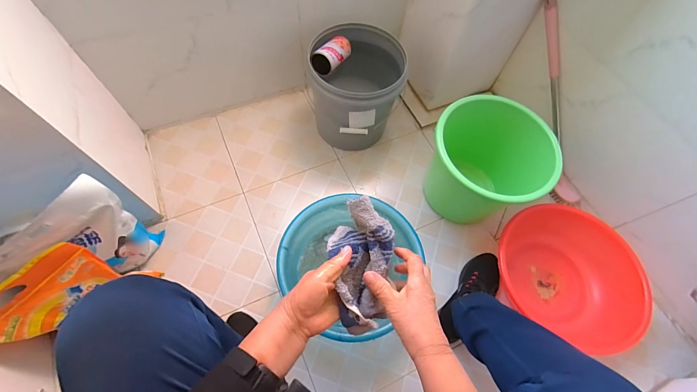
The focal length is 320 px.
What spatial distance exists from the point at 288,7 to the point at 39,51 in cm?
51.8

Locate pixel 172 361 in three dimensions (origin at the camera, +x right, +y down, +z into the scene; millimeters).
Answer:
(-200, 188, 359)

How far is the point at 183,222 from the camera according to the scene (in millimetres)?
852

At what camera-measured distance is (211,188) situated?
89.8cm

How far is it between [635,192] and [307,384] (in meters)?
0.901

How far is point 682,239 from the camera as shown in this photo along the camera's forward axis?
0.722 meters

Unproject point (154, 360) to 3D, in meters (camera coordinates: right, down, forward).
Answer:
(-0.213, 0.181, 0.348)

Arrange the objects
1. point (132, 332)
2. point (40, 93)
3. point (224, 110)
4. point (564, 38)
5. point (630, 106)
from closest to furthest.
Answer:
point (132, 332) → point (40, 93) → point (630, 106) → point (564, 38) → point (224, 110)

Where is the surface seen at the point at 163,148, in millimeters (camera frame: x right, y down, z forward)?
(-550, -141, 940)

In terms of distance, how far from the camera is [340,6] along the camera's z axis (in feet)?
3.212

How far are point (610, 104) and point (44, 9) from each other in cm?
121.3

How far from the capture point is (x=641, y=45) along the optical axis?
2.111 feet

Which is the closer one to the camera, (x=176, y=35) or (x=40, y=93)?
(x=40, y=93)

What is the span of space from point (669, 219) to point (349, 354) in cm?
80.1

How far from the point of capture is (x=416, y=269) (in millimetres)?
428

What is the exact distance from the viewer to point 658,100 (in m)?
0.645

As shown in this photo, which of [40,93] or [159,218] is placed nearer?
[40,93]

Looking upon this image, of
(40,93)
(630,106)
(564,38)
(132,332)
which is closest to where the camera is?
(132,332)

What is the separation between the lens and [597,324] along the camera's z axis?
779 mm

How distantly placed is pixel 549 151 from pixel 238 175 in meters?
0.812

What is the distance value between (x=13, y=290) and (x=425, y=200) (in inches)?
34.97

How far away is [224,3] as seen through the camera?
72.9cm

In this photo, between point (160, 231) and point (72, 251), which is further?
point (160, 231)
